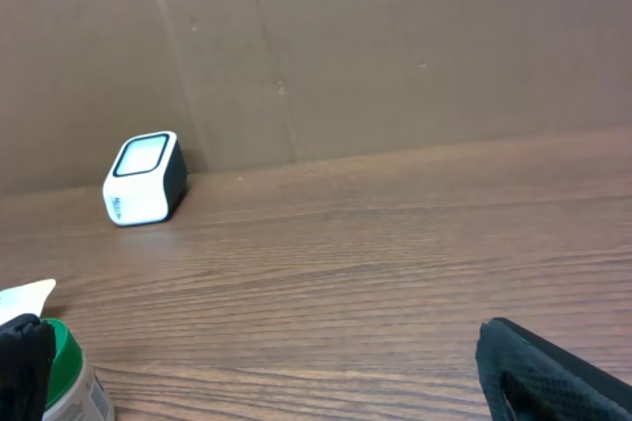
(1) Judged from the camera's view, is the sentence 'the green lid at 67,367 is not on the gripper's left' false or true?
Solution: False
(2) Where should a highlight box go to cover the green lid at 67,367, left or right?
Solution: Left
